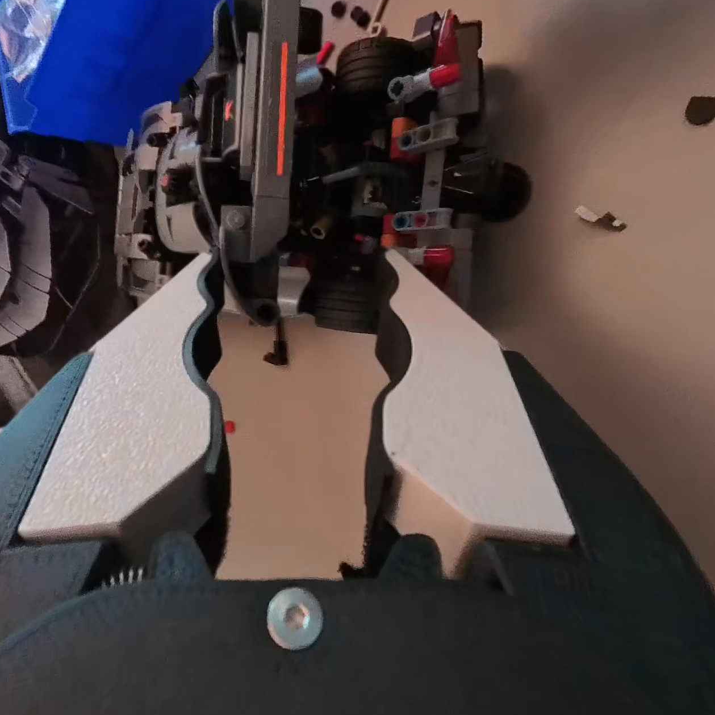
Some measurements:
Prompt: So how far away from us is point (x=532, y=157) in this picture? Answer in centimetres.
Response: 18.6 centimetres

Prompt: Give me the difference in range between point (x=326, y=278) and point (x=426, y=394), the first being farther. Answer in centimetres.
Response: 9.7 centimetres

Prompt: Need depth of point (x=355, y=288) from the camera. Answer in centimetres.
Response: 18.0 centimetres

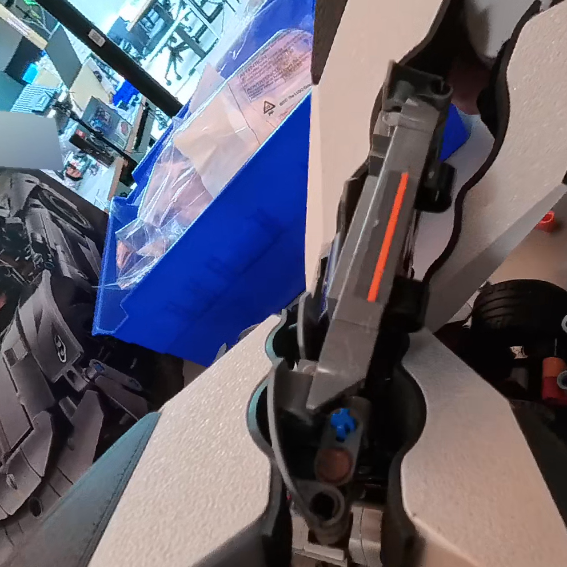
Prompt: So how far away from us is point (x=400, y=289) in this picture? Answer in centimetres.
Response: 10.1 centimetres

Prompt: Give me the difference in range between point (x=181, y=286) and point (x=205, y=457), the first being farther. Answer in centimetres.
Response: 25.3 centimetres

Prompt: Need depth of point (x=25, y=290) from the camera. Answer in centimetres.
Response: 37.6 centimetres

